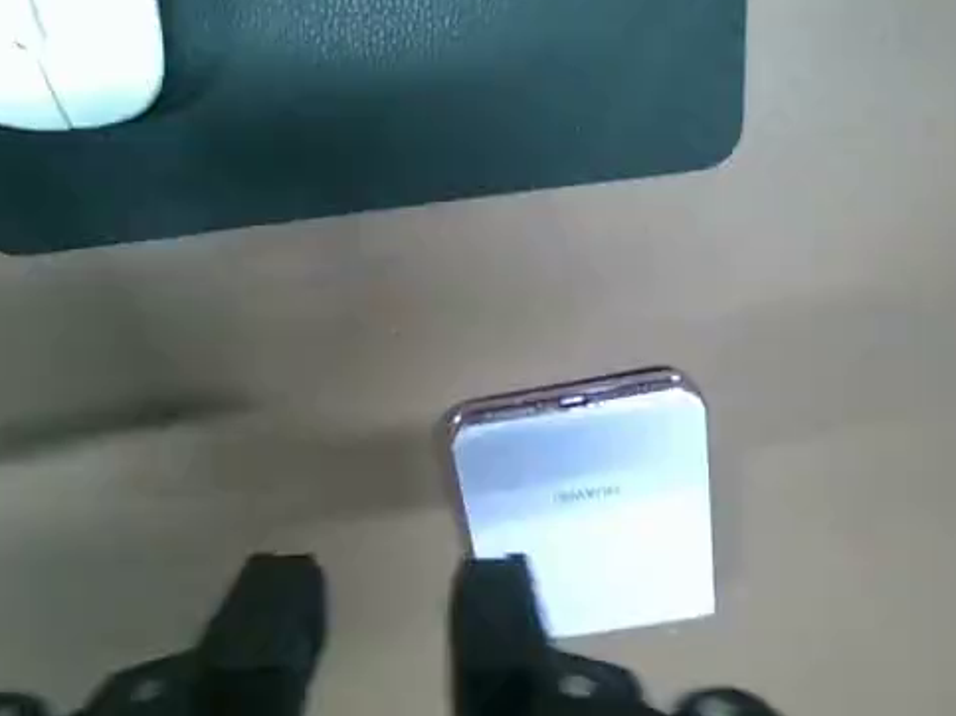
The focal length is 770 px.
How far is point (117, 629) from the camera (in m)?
0.26
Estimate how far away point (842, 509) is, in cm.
25.3
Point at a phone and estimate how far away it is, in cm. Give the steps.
Location: (578, 477)
Edge pixels: (461, 525), (710, 488)
Apparent size = √((710 − 461)² + (525 − 488)²) = 252 px
Actual size ≈ 7.6 cm
Depth = focal length × actual size ÷ apparent size = 770 × 7.6 ÷ 252 = 23.2 cm
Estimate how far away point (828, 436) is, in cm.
24.2
